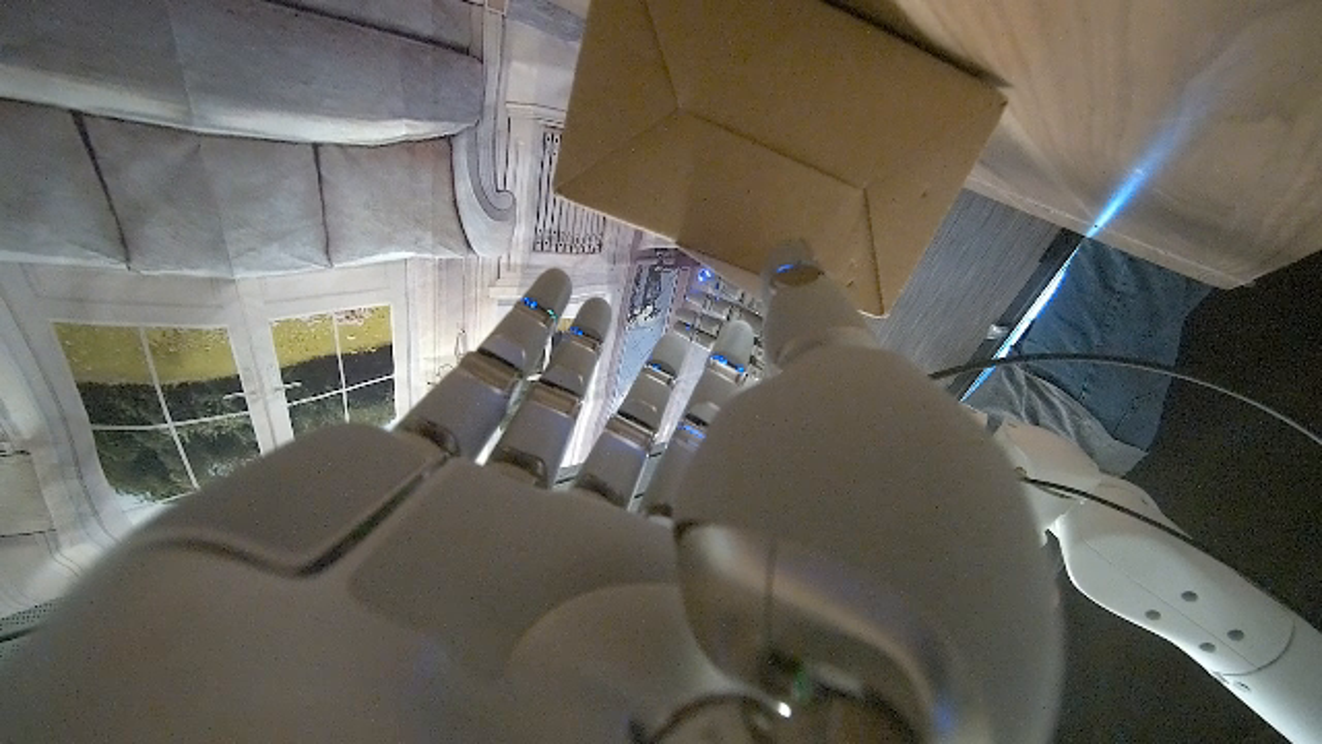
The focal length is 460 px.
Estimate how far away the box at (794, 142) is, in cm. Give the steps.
Actual size ≈ 14.5 cm
Opposite edges: (581, 51), (949, 209)
Apparent size = √((949 − 581)² + (209 − 51)²) = 400 px
Distance = focal length × actual size ÷ apparent size = 460 × 14.5 ÷ 400 = 16.7 cm
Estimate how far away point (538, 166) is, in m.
0.72
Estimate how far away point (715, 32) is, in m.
0.15
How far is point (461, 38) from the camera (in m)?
0.58
